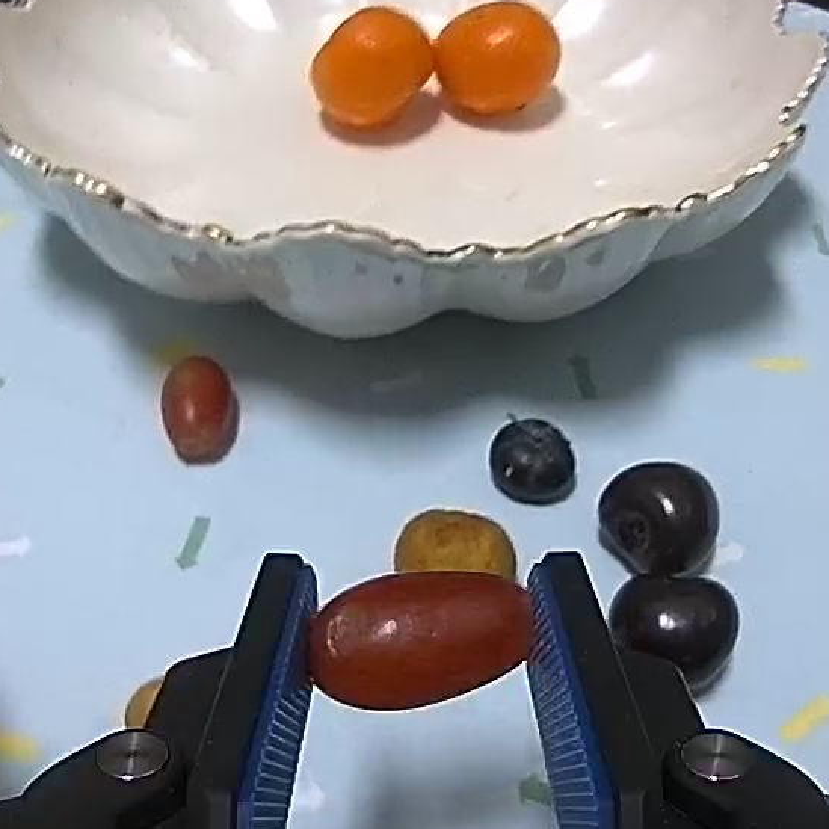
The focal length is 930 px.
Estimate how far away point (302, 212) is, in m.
0.30
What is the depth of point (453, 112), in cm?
33.9
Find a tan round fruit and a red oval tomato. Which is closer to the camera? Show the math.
Tan round fruit: at (455, 544), depth: about 19.4 cm
Red oval tomato: at (417, 644), depth: about 11.0 cm
Comparison: 11.0 < 19.4
Closer: red oval tomato
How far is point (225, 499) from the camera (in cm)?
22.7
